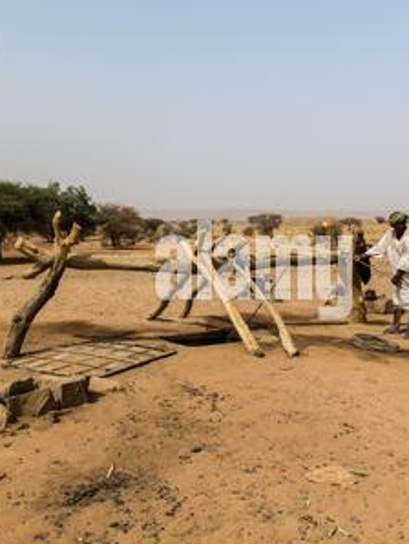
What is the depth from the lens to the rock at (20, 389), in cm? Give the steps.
Edge pixels: (0, 393), (36, 382)
Physical span parallel to the image plane ~ 34.2 cm
Span in the image = sqrt((36 - 0)**2 + (393 - 382)**2) = 38 px
Focal length ~ 600 px
Distance from the camera = focal length * physical span / span in the image = 600 * 34.2 / 38 = 540.0 cm
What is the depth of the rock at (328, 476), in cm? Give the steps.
Edge pixels: (306, 472), (357, 480)
Physical span parallel to the image plane ~ 35.5 cm
Span in the image = sqrt((357 - 306)**2 + (480 - 472)**2) = 52 px
Distance from the camera = focal length * physical span / span in the image = 600 * 35.5 / 52 = 409.6 cm
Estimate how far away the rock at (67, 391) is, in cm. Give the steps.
Edge pixels: (51, 397), (89, 390)
Physical span parallel to the image plane ~ 33.2 cm
Span in the image = sqrt((89 - 51)**2 + (397 - 390)**2) = 39 px
Distance from the camera = focal length * physical span / span in the image = 600 * 33.2 / 39 = 510.8 cm
